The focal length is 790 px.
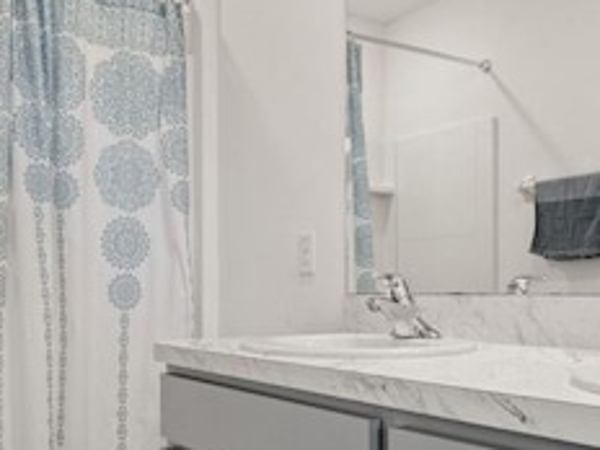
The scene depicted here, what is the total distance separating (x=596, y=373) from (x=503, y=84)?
88 centimetres

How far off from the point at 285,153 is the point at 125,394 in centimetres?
96

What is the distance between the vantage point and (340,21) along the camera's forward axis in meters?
2.12

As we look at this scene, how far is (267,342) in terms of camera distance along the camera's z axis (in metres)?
1.70

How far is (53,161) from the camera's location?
2568 mm

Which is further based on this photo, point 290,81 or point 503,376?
point 290,81

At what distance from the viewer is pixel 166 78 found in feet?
9.17

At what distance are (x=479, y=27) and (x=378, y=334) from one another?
757mm

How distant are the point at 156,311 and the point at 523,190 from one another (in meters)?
1.47

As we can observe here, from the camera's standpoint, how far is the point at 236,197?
261cm

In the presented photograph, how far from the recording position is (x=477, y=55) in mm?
1710

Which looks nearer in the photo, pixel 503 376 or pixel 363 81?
pixel 503 376

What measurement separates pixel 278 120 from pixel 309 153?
0.67 ft

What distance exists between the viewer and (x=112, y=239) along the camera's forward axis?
8.62 feet

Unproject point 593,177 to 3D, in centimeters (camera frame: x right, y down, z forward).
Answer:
(55, -9, 143)

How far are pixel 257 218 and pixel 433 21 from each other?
90cm

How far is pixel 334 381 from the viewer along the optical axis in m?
1.11

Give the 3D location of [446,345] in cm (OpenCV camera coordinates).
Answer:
(30, 25, 157)

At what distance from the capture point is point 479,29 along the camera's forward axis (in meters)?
1.71

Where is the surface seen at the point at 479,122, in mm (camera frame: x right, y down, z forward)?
(396, -217, 1699)
